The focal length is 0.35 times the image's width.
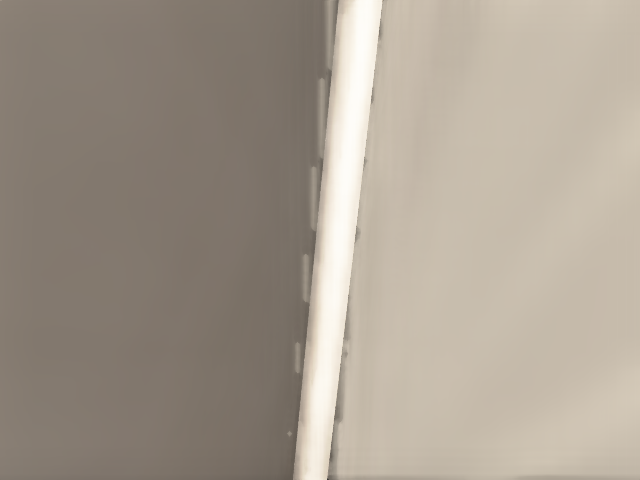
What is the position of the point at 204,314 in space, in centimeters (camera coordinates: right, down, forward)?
(-5.5, 3.6, 11.7)

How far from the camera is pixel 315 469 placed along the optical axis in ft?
1.881

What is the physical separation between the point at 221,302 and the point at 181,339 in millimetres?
32

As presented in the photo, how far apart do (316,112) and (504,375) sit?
0.386m

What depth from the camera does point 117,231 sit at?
0.223 feet

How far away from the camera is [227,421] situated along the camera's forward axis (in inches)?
6.24

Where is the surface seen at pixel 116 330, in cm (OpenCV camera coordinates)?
(-5.9, 2.6, 7.1)

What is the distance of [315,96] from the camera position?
33.3cm

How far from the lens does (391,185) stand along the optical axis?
0.352ft

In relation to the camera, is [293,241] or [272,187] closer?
[272,187]

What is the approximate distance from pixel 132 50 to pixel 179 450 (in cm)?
15.2

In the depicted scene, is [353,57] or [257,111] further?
[353,57]

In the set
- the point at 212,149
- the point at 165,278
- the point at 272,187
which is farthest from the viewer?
the point at 272,187

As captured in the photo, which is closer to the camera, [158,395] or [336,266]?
[158,395]

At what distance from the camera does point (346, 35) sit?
0.461 m

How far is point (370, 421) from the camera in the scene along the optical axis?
95mm

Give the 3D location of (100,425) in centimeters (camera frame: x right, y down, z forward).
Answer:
(-6.2, 5.3, 6.9)

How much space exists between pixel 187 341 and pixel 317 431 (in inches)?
23.84

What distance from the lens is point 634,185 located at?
0.049 feet

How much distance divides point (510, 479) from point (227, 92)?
0.472 ft

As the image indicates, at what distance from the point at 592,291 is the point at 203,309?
0.416ft

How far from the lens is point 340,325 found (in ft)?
1.727

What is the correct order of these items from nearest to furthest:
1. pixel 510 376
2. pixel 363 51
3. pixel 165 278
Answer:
pixel 510 376 < pixel 165 278 < pixel 363 51
